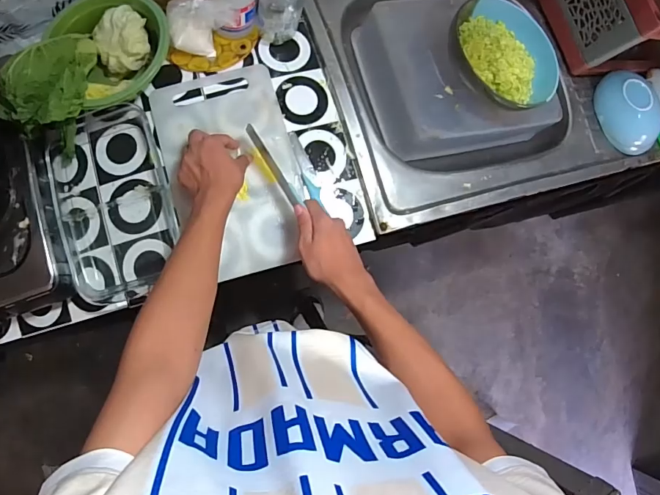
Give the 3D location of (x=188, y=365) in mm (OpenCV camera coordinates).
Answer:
(-131, 110, 397)

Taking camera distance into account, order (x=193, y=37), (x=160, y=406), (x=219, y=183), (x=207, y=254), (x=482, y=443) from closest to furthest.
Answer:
(x=160, y=406)
(x=482, y=443)
(x=207, y=254)
(x=219, y=183)
(x=193, y=37)

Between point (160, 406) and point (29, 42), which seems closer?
point (160, 406)

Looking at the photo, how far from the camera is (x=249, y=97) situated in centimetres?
69.6

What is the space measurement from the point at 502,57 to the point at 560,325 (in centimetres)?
146.8

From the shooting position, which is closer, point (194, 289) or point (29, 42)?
point (194, 289)

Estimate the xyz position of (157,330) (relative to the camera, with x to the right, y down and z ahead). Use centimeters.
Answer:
(-15.8, 7.6, 39.0)

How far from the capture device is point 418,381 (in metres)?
0.486

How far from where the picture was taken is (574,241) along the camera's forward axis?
6.068 feet

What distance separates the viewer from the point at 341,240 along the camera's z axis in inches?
23.57

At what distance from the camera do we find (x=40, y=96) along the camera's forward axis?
0.461 m

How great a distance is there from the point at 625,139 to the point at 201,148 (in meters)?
0.893

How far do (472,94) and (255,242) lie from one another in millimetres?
461

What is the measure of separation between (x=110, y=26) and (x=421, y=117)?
0.520 m

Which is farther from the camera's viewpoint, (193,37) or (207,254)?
(193,37)

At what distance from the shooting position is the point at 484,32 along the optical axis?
0.678 m

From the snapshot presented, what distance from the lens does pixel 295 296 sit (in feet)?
4.771

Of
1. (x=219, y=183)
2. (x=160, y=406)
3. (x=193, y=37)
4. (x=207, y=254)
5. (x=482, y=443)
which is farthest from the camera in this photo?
(x=193, y=37)

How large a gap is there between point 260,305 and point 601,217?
1767 mm

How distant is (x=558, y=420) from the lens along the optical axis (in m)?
1.760

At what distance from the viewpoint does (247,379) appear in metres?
0.413

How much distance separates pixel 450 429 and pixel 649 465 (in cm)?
266.2

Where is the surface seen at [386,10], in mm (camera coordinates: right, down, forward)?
(111, -413, 707)
